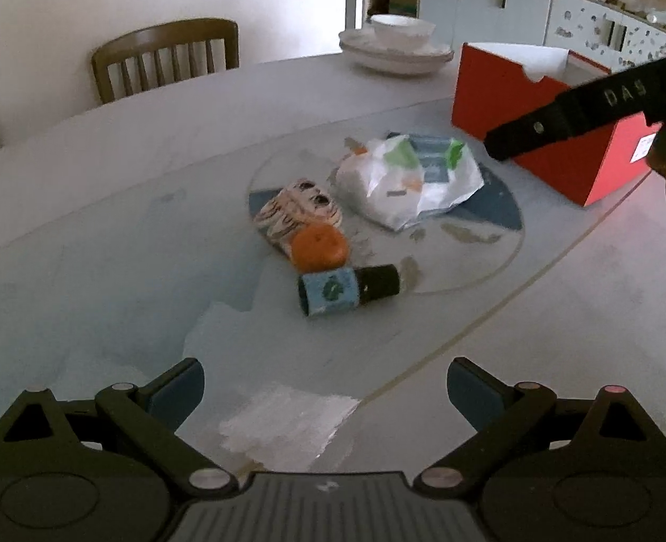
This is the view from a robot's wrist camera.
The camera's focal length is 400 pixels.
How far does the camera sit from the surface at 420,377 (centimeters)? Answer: 21.5 cm
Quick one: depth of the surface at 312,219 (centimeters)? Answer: 26.9 cm
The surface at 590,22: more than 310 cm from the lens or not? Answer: No
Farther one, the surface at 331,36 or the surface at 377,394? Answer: The surface at 331,36
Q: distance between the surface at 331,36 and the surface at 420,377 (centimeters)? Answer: 147.1 cm
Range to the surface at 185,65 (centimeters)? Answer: 105.8 cm
